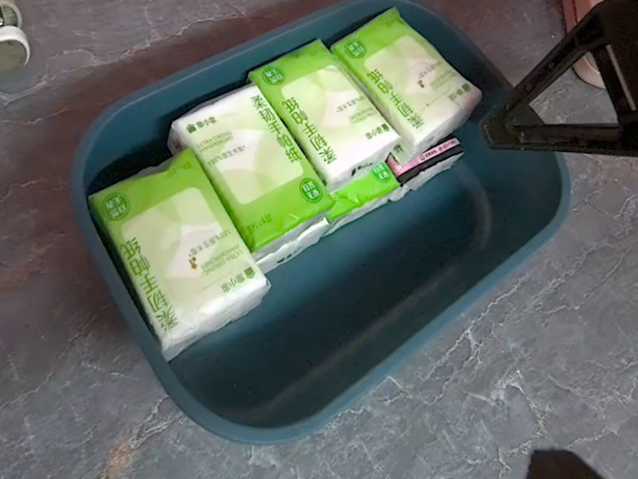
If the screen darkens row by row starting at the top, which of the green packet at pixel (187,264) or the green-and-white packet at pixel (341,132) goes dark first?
the green-and-white packet
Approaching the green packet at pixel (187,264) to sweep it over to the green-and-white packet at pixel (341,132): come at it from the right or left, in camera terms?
left
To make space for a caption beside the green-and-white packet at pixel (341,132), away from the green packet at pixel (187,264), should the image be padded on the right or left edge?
right
